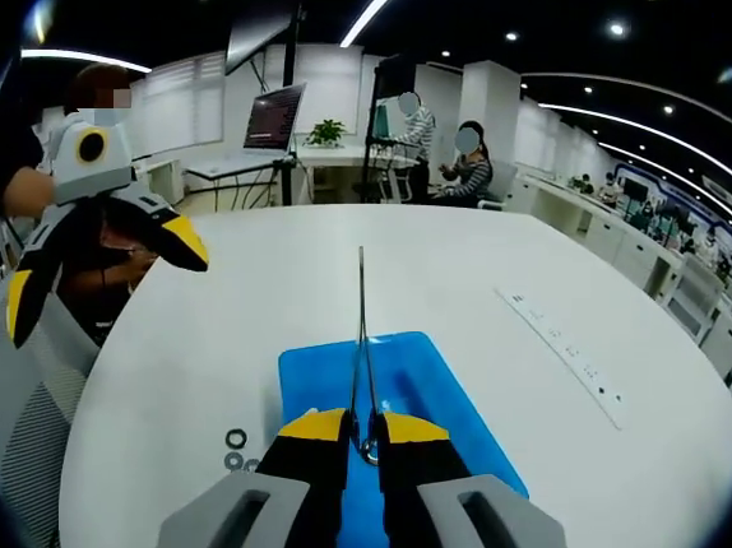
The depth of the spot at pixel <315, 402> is 206 millimeters.
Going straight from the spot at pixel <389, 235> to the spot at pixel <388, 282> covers 188 millimeters.
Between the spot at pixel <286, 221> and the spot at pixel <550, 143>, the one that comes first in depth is the spot at pixel <286, 221>.
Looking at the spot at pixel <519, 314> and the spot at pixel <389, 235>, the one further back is the spot at pixel <389, 235>.
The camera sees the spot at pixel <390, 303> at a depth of 344 millimeters.
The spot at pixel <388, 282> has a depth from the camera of 390 millimeters.
